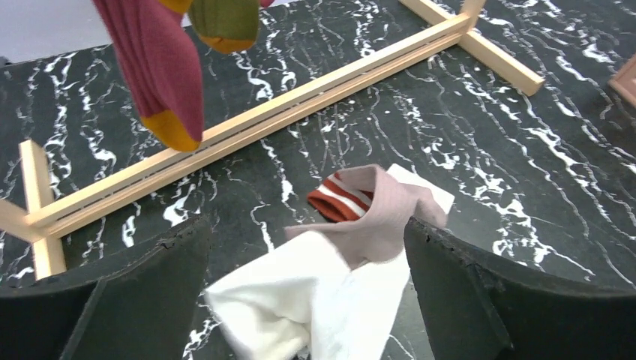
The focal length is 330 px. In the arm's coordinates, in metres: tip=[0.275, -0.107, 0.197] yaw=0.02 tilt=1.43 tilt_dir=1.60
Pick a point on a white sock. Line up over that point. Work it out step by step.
White sock: at (300, 307)
Where the gripper would land: (314, 291)
Error right in the picture: about -0.012 m
Error up in the picture: about -0.011 m
Picture right, in the arm's axes = (cos(yaw), sin(yaw)) = (cos(0.02), sin(0.02)) = (1.000, 0.020)
Picture up, in the arm's axes = (-sin(yaw), cos(yaw)) = (-0.020, 1.000)
Move = error right * picture right + error up * picture up = -0.012 * (1.000, 0.020) + (-0.011) * (-0.020, 1.000) = (-0.012, -0.011) m
Target = tip + move = (0.275, -0.107) + (-0.012, -0.011) = (0.263, -0.118) m
Distance to move = sqrt((-0.012)^2 + (-0.011)^2) = 0.016 m
Already lined up (within 0.02 m)? 0.016 < 0.02, so yes
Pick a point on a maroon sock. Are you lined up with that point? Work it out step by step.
Maroon sock: at (161, 68)
Where the gripper would land: (314, 291)
Error right in the picture: about -0.111 m
Error up in the picture: about 0.136 m
Picture right, in the arm's axes = (cos(yaw), sin(yaw)) = (cos(0.02), sin(0.02)) = (1.000, 0.020)
Picture up, in the arm's axes = (-sin(yaw), cos(yaw)) = (-0.020, 1.000)
Move = error right * picture right + error up * picture up = -0.111 * (1.000, 0.020) + 0.136 * (-0.020, 1.000) = (-0.114, 0.134) m
Target = tip + move = (0.275, -0.107) + (-0.114, 0.134) = (0.161, 0.027) m
Distance to move = sqrt((-0.114)^2 + 0.134^2) = 0.176 m
Lined up (within 0.02 m)? 0.176 >= 0.02, so no
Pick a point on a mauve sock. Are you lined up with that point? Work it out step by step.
Mauve sock: at (378, 217)
Where the gripper would land: (314, 291)
Error right in the picture: about 0.052 m
Error up in the picture: about 0.049 m
Picture right, in the arm's axes = (cos(yaw), sin(yaw)) = (cos(0.02), sin(0.02)) = (1.000, 0.020)
Picture up, in the arm's axes = (-sin(yaw), cos(yaw)) = (-0.020, 1.000)
Move = error right * picture right + error up * picture up = 0.052 * (1.000, 0.020) + 0.049 * (-0.020, 1.000) = (0.051, 0.050) m
Target = tip + move = (0.275, -0.107) + (0.051, 0.050) = (0.326, -0.057) m
Distance to move = sqrt(0.051^2 + 0.050^2) = 0.071 m
Lined up (within 0.02 m)? 0.071 >= 0.02, so no
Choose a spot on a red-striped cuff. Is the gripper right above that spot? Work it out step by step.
Red-striped cuff: at (334, 202)
Where the gripper would land: (314, 291)
Error right in the picture: about 0.020 m
Error up in the picture: about 0.096 m
Picture right, in the arm's axes = (cos(yaw), sin(yaw)) = (cos(0.02), sin(0.02)) = (1.000, 0.020)
Picture up, in the arm's axes = (-sin(yaw), cos(yaw)) = (-0.020, 1.000)
Move = error right * picture right + error up * picture up = 0.020 * (1.000, 0.020) + 0.096 * (-0.020, 1.000) = (0.018, 0.096) m
Target = tip + move = (0.275, -0.107) + (0.018, 0.096) = (0.293, -0.011) m
Distance to move = sqrt(0.018^2 + 0.096^2) = 0.098 m
Lined up (within 0.02 m)? 0.098 >= 0.02, so no
